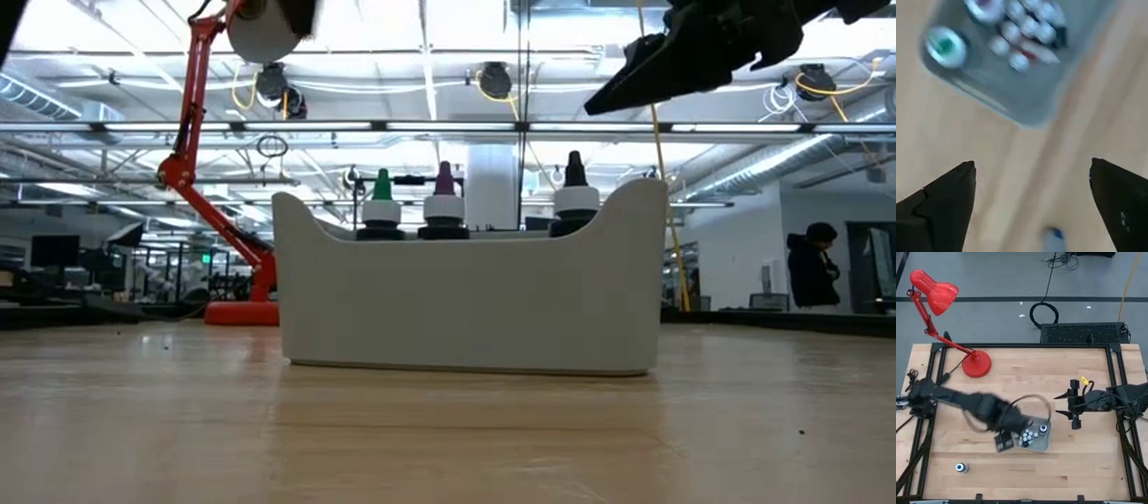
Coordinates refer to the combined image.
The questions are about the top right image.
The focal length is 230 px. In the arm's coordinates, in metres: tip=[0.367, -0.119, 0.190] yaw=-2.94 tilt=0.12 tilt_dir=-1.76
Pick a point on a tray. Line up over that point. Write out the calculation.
Tray: pixel (1015, 100)
Where the gripper would land: (1011, 104)
Offset right in the image ≈ 0.005 m
Offset up in the image ≈ 0.005 m
Image right, in the arm's axes = (cos(yaw), sin(yaw)) = (cos(-2.94), sin(-2.94)) = (-0.980, -0.200)
Image up, in the arm's axes = (-sin(yaw), cos(yaw)) = (0.200, -0.980)
Move = offset right × image right + offset up × image up = 0.005 × (-0.980, -0.200) + 0.005 × (0.200, -0.980) = (-0.004, -0.006) m
Target = tip + move = (0.367, -0.119) + (-0.004, -0.006) = (0.363, -0.125) m
Length of the move = √((-0.004)² + (-0.006)²) = 0.007 m
Lined up before moving (within 0.02 m)? 0.007 < 0.02, so yes
